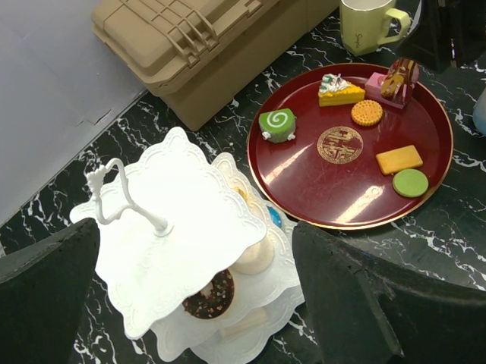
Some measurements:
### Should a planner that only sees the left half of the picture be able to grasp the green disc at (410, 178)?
No

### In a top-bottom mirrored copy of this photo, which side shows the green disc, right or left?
Right

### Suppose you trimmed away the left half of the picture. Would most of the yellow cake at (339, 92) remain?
Yes

